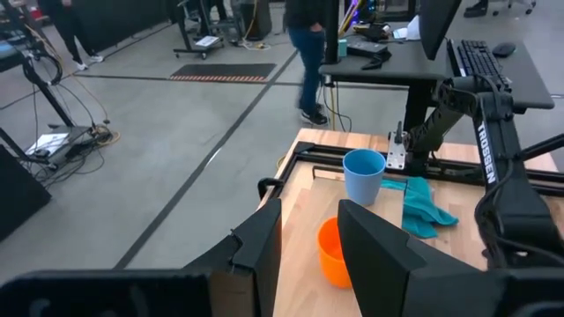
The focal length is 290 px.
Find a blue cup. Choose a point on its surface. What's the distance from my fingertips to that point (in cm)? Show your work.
Where the fingertips would meet: pixel (310, 211), depth ≈ 11.0 cm
Blue cup: pixel (363, 159), depth ≈ 57.6 cm
Forward = object depth - fingertip depth = 57.6 - 11.0 = 46.6 cm
Right of the fingertips ≈ 14.9 cm
Down from the fingertips ≈ -2.3 cm
Total distance = √(forward² + right² + down²) = √(46.6² + 14.9² + (-2.3)²) = 49.0 cm
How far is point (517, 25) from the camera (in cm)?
382.9
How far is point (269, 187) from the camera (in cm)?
85.9
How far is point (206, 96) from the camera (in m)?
3.407
